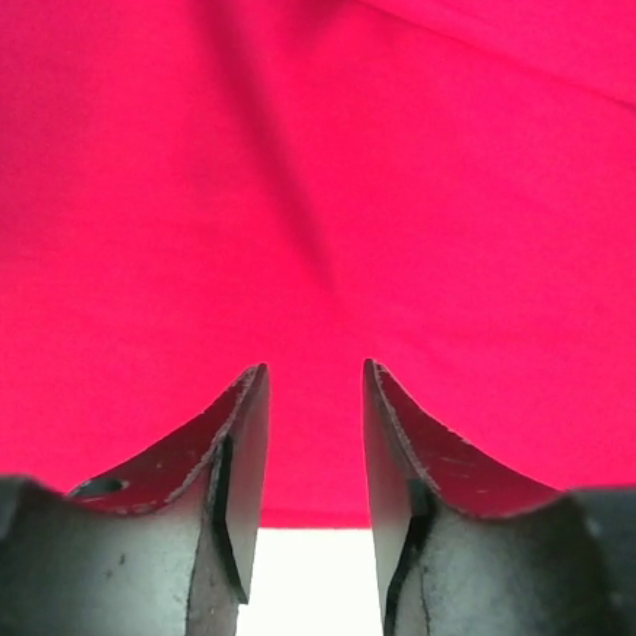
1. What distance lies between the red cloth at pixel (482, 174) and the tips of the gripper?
approximately 167 mm
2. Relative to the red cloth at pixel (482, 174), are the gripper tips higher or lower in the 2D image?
lower
